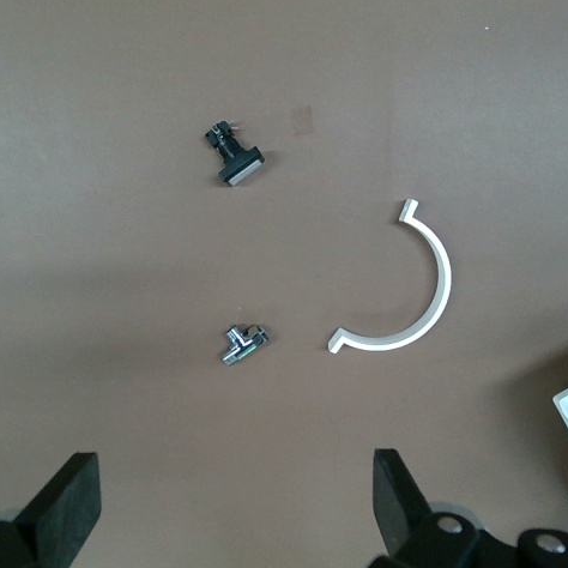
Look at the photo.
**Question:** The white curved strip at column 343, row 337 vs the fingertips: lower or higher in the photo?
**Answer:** The white curved strip at column 343, row 337 is higher in the photo.

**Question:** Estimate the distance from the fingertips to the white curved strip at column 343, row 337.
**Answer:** The gap is 39.2 cm.

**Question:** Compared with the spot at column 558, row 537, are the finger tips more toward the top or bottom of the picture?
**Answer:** The finger tips are nearer the top of the picture than the spot at column 558, row 537.

